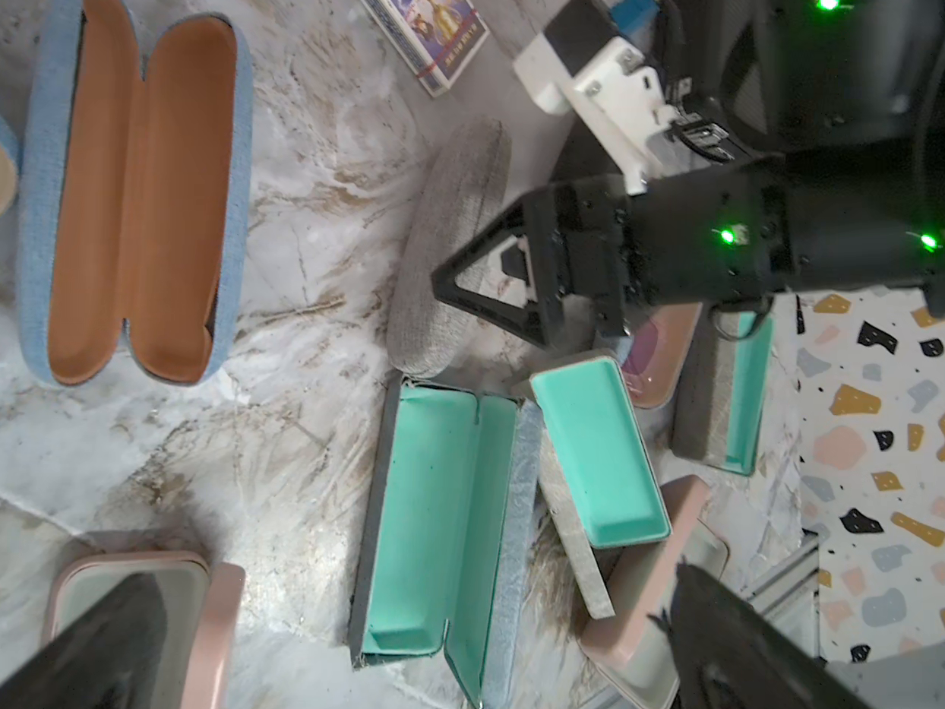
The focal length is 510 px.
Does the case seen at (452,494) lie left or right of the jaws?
right
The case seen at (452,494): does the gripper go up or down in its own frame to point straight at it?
down
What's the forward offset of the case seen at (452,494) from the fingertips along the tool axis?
about 187 mm
